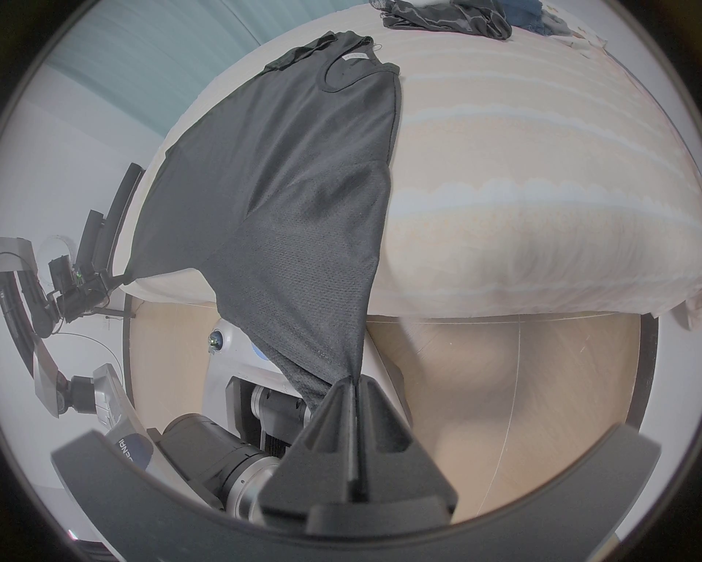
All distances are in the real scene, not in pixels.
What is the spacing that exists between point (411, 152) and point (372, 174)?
1.30 inches

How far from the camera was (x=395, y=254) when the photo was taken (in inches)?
4.55

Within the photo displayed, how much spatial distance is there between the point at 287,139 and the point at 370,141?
8.0 centimetres

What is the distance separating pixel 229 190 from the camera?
16.5cm

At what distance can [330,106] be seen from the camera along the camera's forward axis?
132 mm

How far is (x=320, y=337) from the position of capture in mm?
113

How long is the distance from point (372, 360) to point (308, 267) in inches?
7.74

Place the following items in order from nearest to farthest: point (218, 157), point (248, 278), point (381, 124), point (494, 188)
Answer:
point (494, 188), point (381, 124), point (248, 278), point (218, 157)

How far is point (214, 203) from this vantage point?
17.2cm

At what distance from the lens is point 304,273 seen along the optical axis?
12.3 cm

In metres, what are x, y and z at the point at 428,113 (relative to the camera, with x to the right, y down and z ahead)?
(0.061, -0.132, 0.111)

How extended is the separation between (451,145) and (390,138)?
42 millimetres

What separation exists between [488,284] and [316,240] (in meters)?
0.121

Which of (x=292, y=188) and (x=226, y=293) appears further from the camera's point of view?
(x=226, y=293)

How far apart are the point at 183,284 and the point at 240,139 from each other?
0.778ft

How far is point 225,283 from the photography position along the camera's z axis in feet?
0.494

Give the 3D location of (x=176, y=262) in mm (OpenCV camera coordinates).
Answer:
(-235, -26, 198)

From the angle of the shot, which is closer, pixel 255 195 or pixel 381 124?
pixel 381 124

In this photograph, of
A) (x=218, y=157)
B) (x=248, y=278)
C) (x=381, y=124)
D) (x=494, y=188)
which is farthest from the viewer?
(x=218, y=157)

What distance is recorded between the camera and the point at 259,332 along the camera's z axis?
0.450ft

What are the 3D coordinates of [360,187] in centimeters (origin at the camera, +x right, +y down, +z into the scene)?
(0.6, -5.9, 11.2)

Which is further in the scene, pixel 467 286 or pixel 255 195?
pixel 255 195

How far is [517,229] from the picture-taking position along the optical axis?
88mm
